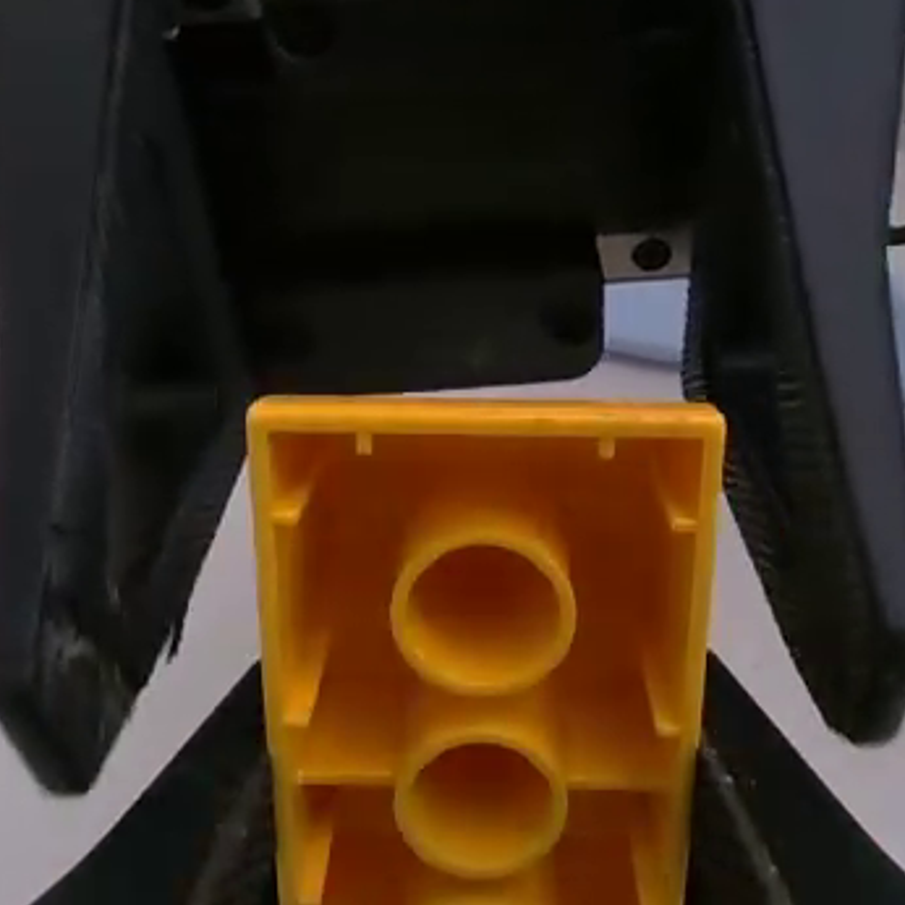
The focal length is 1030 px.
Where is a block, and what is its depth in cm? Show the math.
Position in the image: (485, 725)
Edge pixels: (265, 678), (702, 678)
Size in pixels = 702 - 265 = 437 px
True size: about 3.1 cm
Depth = focal length * true size / size in pixels = 1030 * 3.1 / 437 = 7.3 cm
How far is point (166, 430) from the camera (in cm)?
10.3
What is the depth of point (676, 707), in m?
0.074
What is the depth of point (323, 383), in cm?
14.9
